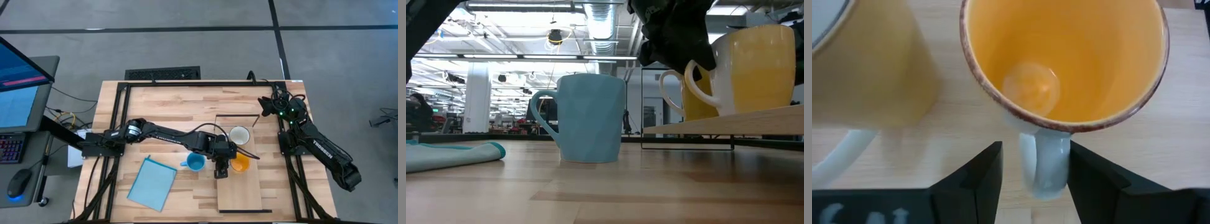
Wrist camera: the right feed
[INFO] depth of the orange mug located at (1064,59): 115 millimeters
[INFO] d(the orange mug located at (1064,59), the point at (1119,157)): 107 millimeters
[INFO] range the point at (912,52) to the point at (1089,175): 99 millimeters
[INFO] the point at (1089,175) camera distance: 75 millimeters
